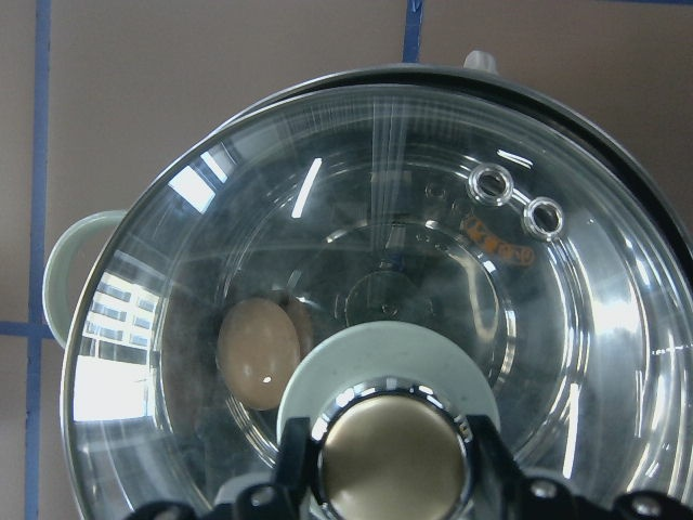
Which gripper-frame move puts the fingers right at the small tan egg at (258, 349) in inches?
left 2 in, up 0 in, forward 4 in

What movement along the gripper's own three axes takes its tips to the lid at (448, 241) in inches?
right 2 in, up 2 in, forward 5 in

